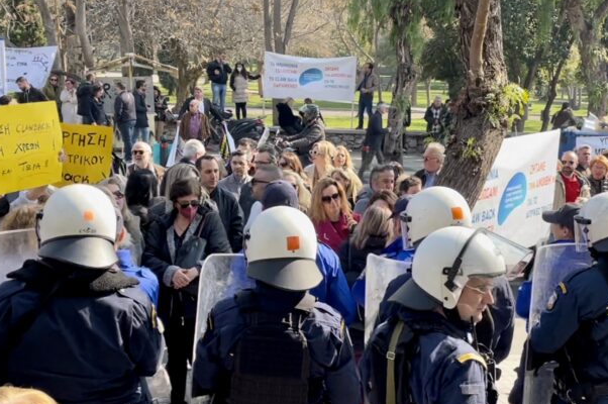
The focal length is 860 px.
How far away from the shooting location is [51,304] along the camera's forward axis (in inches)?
129

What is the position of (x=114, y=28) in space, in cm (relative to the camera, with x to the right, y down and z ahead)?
(-765, -699, 3482)

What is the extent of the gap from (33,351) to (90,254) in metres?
0.42

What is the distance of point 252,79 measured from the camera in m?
25.4

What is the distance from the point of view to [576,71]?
3187 cm

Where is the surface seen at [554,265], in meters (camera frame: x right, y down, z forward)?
(1.24, 0.31, 4.26)

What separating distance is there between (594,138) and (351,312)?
30.6 ft

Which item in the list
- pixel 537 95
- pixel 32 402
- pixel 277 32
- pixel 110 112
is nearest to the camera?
pixel 32 402

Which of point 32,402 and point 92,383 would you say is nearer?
point 32,402

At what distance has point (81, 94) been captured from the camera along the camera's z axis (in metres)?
19.5

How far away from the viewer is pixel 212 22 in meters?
34.5

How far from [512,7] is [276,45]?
805 cm

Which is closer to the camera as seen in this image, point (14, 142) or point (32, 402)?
point (32, 402)

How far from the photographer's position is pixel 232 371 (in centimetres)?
324

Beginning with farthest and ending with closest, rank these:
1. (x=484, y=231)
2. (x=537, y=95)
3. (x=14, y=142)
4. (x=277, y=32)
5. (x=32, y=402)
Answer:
(x=537, y=95)
(x=277, y=32)
(x=14, y=142)
(x=484, y=231)
(x=32, y=402)

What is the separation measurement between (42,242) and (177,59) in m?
31.9

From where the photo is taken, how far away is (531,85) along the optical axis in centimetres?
2621

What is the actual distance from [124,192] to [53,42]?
718 inches

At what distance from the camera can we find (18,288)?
131 inches

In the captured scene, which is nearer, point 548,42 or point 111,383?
point 111,383

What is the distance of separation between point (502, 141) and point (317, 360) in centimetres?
475

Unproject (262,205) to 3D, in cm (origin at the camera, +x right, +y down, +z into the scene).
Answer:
(-26, 2, 536)

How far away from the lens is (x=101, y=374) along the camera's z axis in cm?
333
